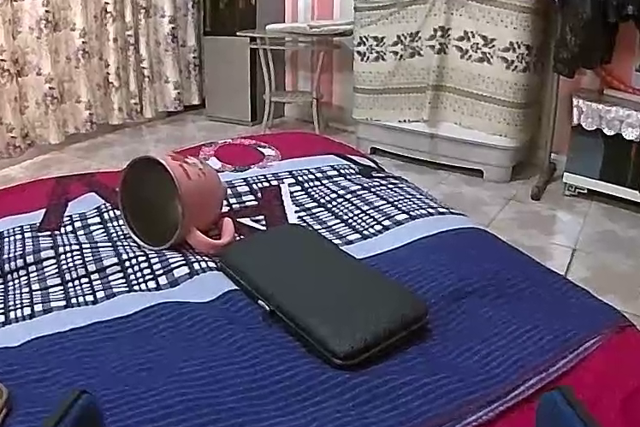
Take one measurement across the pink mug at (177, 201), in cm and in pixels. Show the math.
Actual span ≈ 7.2 cm
Edge pixels: (172, 247), (183, 158)
Span in pixels = sqrt((183 - 172)^2 + (247 - 158)^2) = 90 px
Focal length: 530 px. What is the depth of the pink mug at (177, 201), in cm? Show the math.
Distance = focal length * actual span / span in pixels = 530 * 7.2 / 90 = 42.4 cm
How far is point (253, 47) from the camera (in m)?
2.719
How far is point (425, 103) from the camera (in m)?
2.109
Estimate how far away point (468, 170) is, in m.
2.220
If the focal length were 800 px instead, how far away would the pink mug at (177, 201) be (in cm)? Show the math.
Distance = focal length * actual span / span in pixels = 800 * 7.2 / 90 = 64.0 cm
